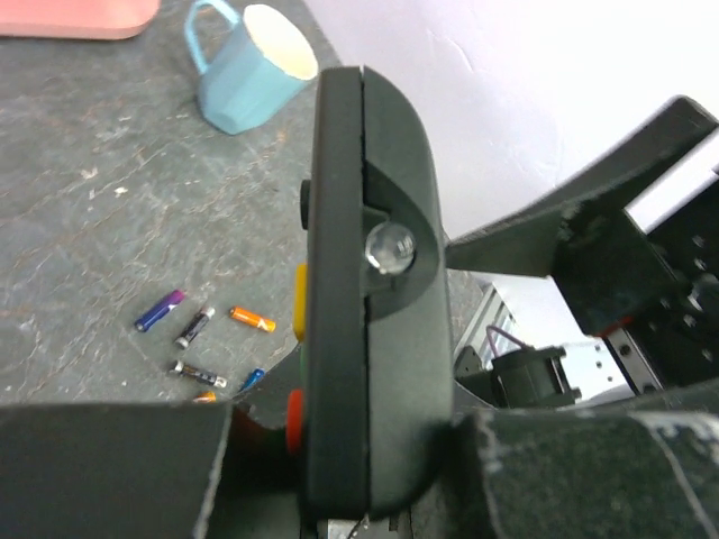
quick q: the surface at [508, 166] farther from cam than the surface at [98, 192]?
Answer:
yes
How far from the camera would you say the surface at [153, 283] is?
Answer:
34.3 centimeters
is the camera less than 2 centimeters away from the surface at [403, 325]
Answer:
no
